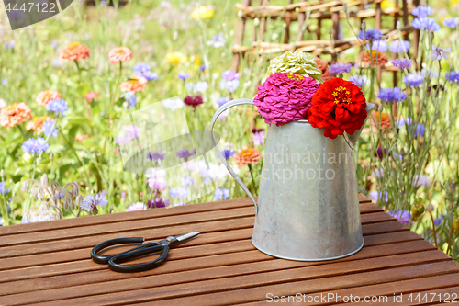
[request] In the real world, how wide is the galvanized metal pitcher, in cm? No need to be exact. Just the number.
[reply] 14
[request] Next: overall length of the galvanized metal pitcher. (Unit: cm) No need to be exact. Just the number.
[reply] 24
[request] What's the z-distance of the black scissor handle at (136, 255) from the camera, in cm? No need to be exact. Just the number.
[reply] 92
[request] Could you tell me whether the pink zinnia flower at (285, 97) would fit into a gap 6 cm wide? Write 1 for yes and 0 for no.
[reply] 0
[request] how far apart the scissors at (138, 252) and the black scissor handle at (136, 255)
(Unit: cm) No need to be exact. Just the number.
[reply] 1
